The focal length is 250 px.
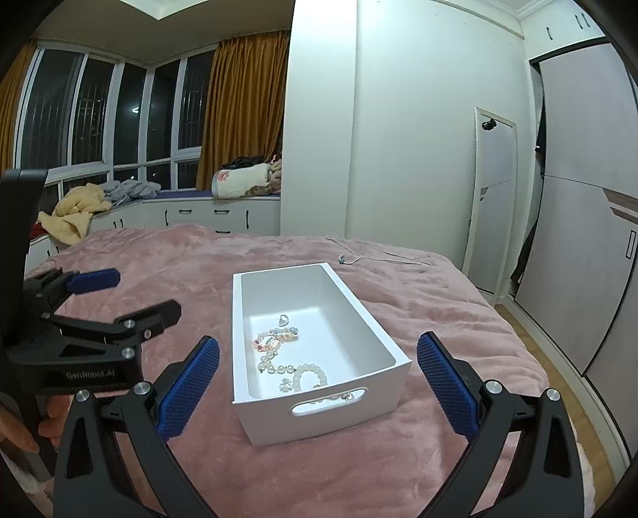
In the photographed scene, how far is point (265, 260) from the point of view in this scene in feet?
2.31

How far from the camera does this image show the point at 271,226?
68.56 inches

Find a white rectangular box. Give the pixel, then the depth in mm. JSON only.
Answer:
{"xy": [361, 331], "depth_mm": 323}

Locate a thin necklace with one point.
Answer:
[360, 257]

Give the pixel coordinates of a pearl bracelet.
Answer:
(309, 375)

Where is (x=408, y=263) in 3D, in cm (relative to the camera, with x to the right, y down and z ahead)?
(27.8, -0.3, 72.0)

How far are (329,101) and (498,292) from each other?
5.773 feet

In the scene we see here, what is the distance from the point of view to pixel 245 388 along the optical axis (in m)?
0.21

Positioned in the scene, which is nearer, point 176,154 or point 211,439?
point 211,439

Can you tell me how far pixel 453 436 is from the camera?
0.684 ft

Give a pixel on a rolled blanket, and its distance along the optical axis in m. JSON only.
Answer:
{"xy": [243, 181], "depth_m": 1.626}

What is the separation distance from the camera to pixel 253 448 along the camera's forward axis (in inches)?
8.68

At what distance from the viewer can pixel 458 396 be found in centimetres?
7.1

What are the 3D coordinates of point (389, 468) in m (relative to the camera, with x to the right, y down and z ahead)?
(0.076, 0.218, 0.186)

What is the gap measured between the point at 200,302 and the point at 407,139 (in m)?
1.36

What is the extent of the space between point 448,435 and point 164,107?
3.37 metres

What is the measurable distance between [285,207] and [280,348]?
1.10 meters

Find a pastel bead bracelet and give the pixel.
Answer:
[275, 339]

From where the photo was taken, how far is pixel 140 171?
2.23m

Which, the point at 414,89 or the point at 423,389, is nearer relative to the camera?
the point at 423,389

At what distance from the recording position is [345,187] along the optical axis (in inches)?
52.20
